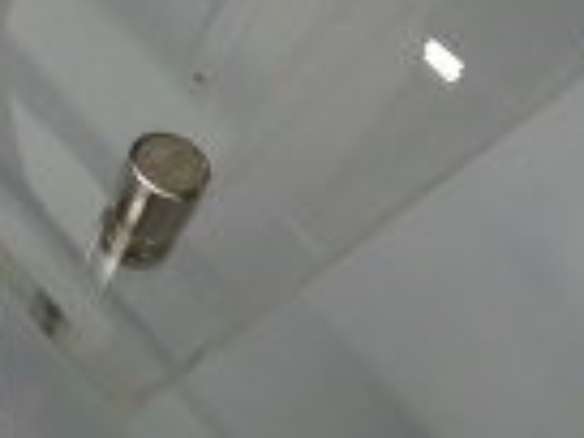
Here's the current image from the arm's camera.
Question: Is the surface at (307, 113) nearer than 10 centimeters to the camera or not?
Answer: no

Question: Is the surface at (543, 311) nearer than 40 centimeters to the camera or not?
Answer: yes

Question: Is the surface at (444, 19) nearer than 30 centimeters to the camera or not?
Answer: yes

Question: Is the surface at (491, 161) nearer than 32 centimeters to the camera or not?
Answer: yes

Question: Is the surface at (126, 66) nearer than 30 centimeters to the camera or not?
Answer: yes

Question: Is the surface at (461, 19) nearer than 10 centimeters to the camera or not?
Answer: no

